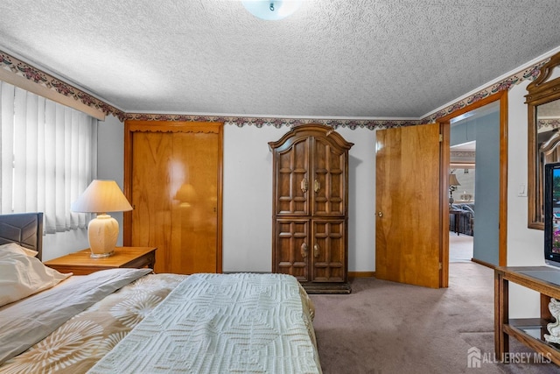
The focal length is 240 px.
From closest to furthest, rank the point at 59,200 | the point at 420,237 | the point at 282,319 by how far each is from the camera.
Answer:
the point at 282,319, the point at 59,200, the point at 420,237

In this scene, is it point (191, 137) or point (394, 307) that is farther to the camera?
point (191, 137)

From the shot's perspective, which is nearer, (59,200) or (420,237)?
(59,200)

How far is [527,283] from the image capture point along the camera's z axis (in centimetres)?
164

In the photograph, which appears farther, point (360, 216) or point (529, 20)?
point (360, 216)

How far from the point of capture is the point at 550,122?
6.21 ft

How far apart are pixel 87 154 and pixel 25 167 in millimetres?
772

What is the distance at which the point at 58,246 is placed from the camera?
234 centimetres

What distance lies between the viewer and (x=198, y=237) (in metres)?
3.47

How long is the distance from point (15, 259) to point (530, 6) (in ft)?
11.2

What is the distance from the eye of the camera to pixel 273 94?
275 centimetres

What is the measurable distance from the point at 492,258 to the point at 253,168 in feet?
13.7

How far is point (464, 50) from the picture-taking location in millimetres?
1843

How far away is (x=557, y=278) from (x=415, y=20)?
1.93 metres

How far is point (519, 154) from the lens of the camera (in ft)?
6.98

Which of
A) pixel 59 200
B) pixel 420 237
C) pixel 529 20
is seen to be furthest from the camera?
pixel 420 237

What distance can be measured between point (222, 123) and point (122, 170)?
1.51m

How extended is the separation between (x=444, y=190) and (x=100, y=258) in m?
3.86

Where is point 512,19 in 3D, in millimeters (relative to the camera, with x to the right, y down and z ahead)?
(1448, -1042, 1515)

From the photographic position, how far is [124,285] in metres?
1.54

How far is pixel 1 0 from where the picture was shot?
1.39 meters

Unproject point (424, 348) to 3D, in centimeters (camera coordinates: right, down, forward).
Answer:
(116, 129, 195)

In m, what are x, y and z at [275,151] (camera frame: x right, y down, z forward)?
(-0.06, -0.45, 3.07)
